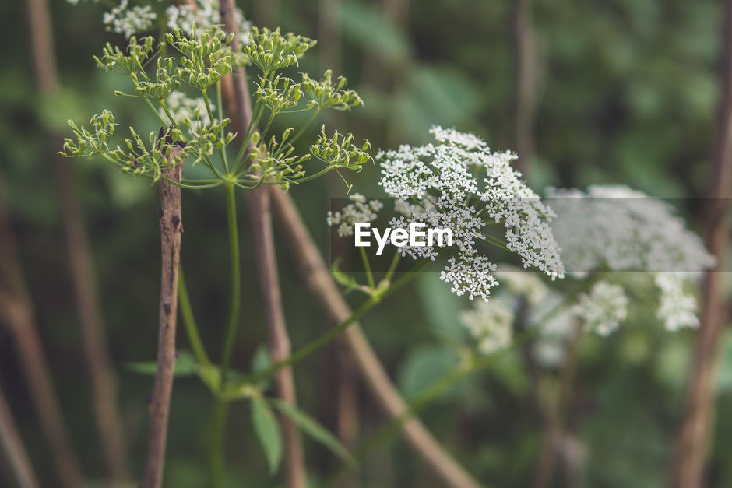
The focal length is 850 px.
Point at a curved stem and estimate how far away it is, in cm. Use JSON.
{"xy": [234, 283], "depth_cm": 24.1}
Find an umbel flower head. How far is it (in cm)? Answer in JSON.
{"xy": [205, 125], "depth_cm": 23.4}
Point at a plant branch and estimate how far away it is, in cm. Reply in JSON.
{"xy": [163, 367], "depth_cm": 24.4}
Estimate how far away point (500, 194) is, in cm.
22.2
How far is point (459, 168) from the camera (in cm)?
22.4
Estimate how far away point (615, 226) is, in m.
0.298
